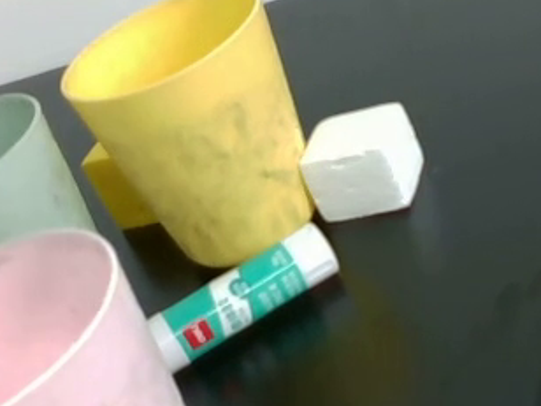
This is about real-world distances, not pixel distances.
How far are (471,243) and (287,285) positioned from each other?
0.06m

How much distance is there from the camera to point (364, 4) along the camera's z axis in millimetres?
535

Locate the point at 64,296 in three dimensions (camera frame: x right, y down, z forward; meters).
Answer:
(-0.058, 0.026, 0.296)

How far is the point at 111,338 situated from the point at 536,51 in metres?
0.25

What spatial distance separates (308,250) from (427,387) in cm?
7.3

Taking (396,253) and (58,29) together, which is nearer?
(396,253)

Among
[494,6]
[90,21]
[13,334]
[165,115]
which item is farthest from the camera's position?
[90,21]

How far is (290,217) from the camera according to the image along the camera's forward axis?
384mm

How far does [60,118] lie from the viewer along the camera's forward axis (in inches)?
22.96

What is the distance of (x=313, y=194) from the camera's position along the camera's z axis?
38.6cm

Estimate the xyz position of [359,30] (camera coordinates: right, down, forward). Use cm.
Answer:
(4.2, -8.2, 51.4)

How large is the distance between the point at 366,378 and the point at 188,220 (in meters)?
0.10

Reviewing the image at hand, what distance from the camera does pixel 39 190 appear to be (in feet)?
1.17

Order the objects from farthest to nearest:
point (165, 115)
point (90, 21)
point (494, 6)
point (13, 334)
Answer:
1. point (90, 21)
2. point (494, 6)
3. point (165, 115)
4. point (13, 334)

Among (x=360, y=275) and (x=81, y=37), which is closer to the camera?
(x=360, y=275)

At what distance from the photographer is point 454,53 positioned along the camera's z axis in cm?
45.6

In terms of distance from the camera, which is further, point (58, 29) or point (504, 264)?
point (58, 29)

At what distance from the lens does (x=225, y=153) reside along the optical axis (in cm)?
35.9

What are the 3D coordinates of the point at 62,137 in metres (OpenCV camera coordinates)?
(-0.108, -0.034, 0.560)

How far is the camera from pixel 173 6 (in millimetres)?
404

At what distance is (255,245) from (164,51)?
8.3 centimetres

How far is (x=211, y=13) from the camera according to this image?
396 millimetres

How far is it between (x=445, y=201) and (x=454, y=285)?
0.157ft
